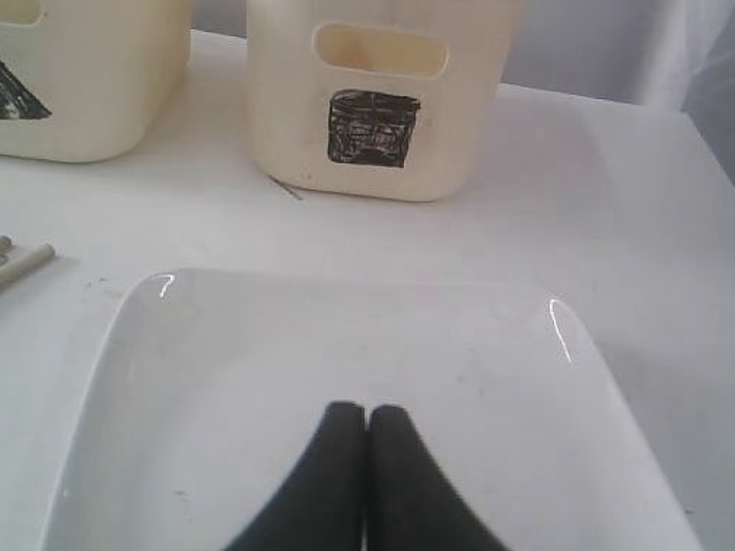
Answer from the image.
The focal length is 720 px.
Please report the distance between the lens and the plate @ column 340, row 365. (in cm) Leave out the unit. 37.4
I'm wondering how far the point at column 591, row 292 is from the plate @ column 340, row 365. (in cm) Leave out the unit. 17.9
How much distance lies between the point at column 206, row 293 and the point at column 680, row 363, point to point? (in cm) Leave out the unit. 26.7
From where this photo was taken, how far away is the point at column 19, row 180? (in cm) Leave out the unit. 48.4
